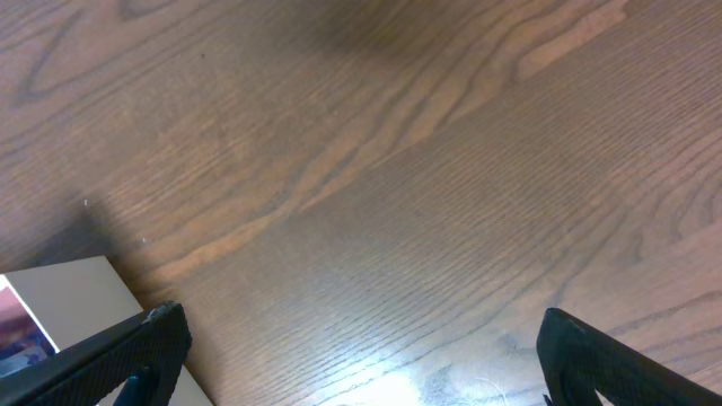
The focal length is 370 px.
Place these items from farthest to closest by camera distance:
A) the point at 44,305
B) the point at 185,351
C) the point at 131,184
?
1. the point at 131,184
2. the point at 44,305
3. the point at 185,351

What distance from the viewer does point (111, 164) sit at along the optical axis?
354mm

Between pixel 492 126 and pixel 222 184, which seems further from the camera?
pixel 222 184

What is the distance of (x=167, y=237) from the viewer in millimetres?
347

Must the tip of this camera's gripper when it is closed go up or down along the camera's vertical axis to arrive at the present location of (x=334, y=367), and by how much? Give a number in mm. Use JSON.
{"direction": "down", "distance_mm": 114}

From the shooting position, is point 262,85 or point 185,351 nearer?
point 185,351

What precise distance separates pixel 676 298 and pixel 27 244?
0.598 metres

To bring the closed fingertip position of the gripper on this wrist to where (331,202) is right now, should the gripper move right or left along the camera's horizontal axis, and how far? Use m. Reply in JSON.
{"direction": "left", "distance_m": 0.024}

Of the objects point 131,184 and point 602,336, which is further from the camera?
point 131,184

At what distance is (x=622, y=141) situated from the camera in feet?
0.997

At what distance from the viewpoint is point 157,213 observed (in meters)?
0.349

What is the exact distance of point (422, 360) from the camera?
320 mm

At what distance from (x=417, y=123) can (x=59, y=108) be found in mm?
353

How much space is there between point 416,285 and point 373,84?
0.600ft

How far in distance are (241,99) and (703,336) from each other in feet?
1.451

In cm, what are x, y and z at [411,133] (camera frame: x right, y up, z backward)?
(4.7, 6.0, -32.3)

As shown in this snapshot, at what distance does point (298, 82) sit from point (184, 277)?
0.212m

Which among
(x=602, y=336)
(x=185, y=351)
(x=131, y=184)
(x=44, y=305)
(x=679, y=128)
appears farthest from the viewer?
(x=131, y=184)

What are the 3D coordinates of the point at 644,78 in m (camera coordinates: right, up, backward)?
(0.240, 0.103, -0.302)

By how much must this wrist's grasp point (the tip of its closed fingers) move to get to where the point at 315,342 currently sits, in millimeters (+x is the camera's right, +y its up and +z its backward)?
(-38, -93, -236)

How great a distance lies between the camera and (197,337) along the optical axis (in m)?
0.343

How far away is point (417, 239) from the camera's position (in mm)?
322

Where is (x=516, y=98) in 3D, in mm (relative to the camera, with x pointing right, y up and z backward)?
(136, 88, -313)

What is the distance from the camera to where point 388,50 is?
0.326 m

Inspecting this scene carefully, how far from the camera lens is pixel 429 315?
320 mm

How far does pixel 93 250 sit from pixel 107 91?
15.6cm

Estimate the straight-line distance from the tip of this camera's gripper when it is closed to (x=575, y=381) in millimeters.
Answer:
51
